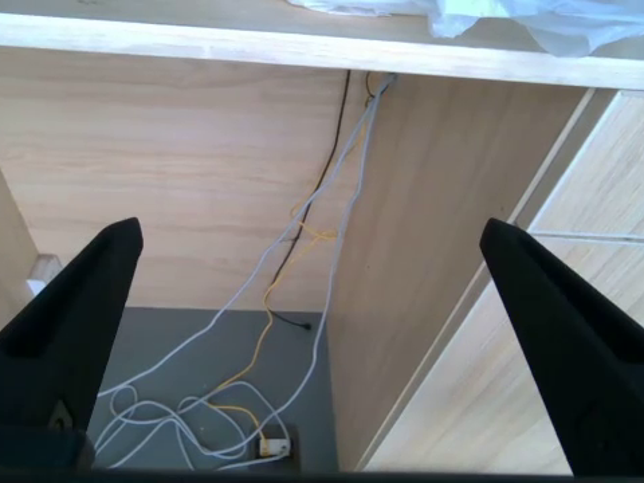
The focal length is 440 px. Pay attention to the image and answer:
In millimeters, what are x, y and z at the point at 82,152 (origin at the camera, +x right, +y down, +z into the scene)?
(-467, -174, 852)

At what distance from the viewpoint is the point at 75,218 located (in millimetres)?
963

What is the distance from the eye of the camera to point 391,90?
2.461 feet

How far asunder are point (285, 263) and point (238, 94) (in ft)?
1.450

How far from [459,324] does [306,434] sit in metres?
0.687

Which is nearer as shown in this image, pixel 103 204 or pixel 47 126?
pixel 47 126

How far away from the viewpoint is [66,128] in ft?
2.673

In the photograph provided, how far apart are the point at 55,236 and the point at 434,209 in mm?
863

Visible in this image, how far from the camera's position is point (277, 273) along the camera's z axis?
1126 millimetres

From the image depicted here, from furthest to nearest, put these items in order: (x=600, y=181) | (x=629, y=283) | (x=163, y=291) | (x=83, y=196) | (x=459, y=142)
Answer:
(x=163, y=291) > (x=83, y=196) > (x=459, y=142) > (x=629, y=283) > (x=600, y=181)

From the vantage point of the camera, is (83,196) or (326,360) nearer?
(83,196)

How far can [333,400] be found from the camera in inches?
43.27

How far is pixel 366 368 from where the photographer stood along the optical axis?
0.829m

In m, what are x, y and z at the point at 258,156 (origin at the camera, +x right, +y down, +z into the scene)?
(-0.125, -0.166, 0.887)

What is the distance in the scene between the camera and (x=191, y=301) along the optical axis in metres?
1.190

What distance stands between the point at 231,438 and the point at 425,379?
0.620 meters

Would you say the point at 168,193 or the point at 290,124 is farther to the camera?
the point at 168,193

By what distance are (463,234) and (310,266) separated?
65.3 cm

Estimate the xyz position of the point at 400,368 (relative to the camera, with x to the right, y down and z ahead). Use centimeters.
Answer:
(11.2, 18.3, 65.7)

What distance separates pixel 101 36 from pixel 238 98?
0.570 metres

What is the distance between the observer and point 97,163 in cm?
87.1

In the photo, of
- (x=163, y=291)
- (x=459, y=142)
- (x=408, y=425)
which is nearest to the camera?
(x=459, y=142)

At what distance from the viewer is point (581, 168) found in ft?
1.119
